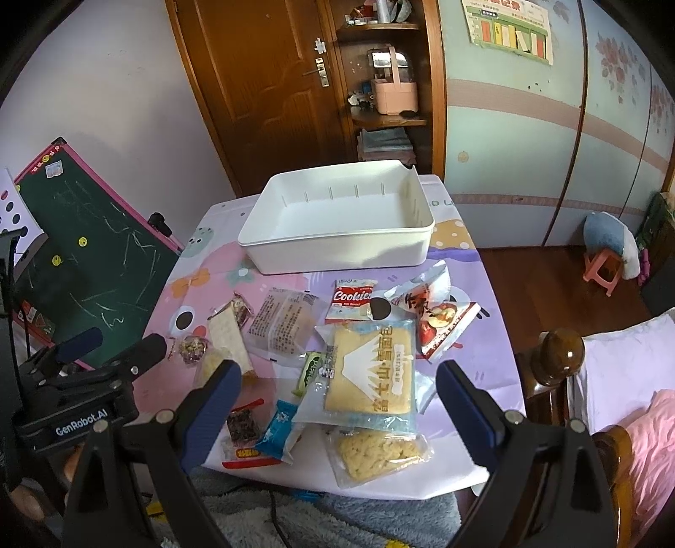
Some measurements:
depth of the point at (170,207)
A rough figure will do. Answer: Around 1.06 m.
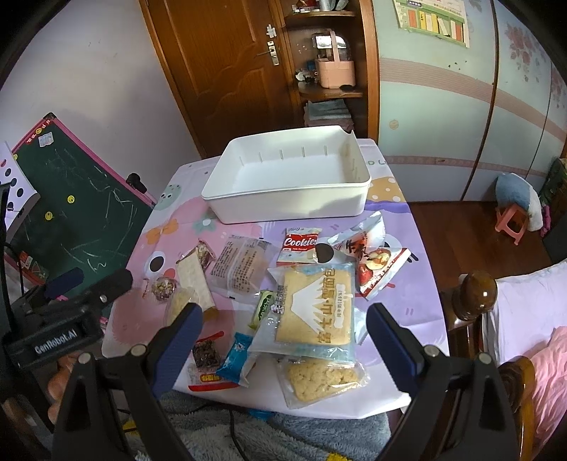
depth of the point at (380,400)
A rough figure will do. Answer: Around 0.21 m.
